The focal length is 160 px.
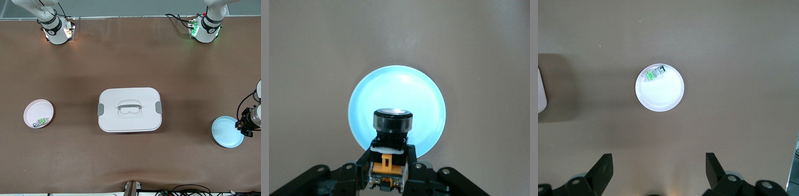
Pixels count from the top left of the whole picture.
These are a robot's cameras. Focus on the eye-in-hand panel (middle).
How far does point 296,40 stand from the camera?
31.5 centimetres

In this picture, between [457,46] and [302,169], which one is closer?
[457,46]

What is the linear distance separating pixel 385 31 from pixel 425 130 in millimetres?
210

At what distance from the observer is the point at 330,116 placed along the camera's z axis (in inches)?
12.72

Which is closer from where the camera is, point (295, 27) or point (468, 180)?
point (468, 180)

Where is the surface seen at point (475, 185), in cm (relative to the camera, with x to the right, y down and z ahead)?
(4.5, 5.2, 9.5)

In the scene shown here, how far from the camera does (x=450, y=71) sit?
312 millimetres

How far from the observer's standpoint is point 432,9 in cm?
30.6

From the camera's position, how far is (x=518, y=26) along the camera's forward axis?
0.304 m

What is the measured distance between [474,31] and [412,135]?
237 mm

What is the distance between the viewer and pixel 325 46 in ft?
1.031

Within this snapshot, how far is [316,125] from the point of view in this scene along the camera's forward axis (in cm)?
32.5

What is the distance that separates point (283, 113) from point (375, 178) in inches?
11.51

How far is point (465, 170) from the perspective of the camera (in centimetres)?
32.4

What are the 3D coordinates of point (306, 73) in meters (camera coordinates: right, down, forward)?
(-0.192, -0.053, 0.318)

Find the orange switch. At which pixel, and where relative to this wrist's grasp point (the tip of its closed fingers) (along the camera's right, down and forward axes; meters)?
(387, 168), offset (-0.001, -0.004, -0.029)

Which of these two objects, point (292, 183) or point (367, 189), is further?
point (367, 189)

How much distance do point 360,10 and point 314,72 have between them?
6.02 inches
